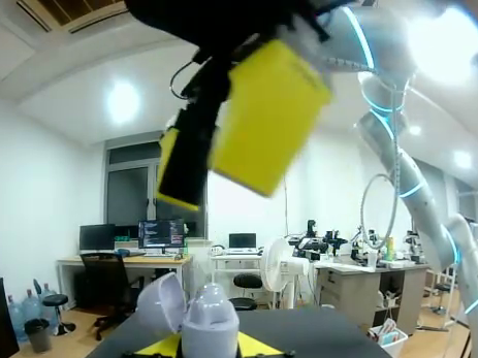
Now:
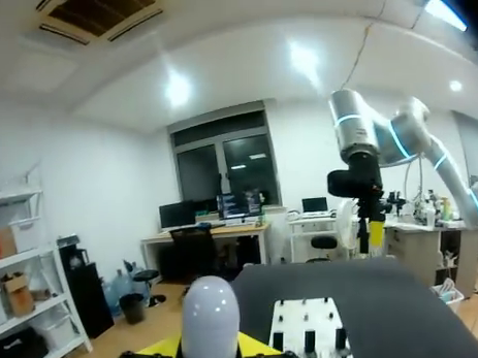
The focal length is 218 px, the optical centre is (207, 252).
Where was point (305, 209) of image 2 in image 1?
[231, 245]
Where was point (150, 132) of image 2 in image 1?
[87, 144]
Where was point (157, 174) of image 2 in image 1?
[84, 191]
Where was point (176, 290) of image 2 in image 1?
[87, 319]
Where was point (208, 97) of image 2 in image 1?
[153, 115]
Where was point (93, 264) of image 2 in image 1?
[1, 280]
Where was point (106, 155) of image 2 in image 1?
[37, 160]
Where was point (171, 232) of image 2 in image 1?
[85, 256]
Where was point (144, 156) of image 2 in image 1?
[74, 169]
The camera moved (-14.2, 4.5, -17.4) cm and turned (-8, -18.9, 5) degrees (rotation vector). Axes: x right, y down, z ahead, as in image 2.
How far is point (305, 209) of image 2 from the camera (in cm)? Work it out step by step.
Same point in image 1: (231, 245)
Lens distortion: too large to triangulate
Depth ≈ 253.9 cm
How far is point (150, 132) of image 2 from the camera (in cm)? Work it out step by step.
Same point in image 1: (87, 144)
Lens distortion: too large to triangulate
Depth ≈ 320.3 cm
